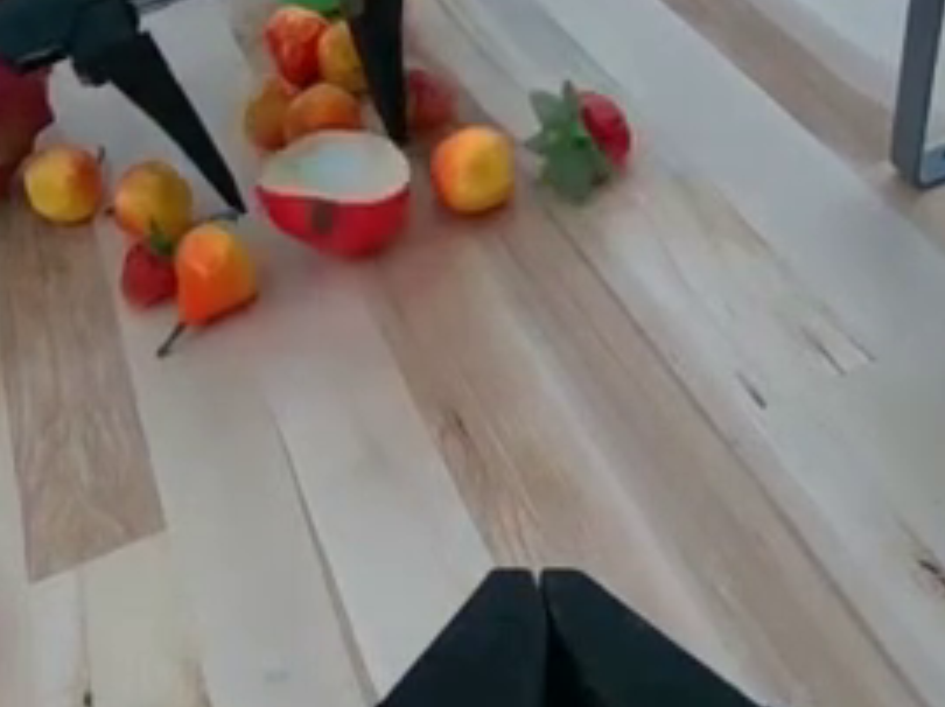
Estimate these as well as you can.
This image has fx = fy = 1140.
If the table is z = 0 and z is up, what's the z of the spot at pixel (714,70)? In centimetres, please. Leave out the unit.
0.0
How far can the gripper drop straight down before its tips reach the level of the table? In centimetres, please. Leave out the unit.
17.3
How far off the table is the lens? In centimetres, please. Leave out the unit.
26.7
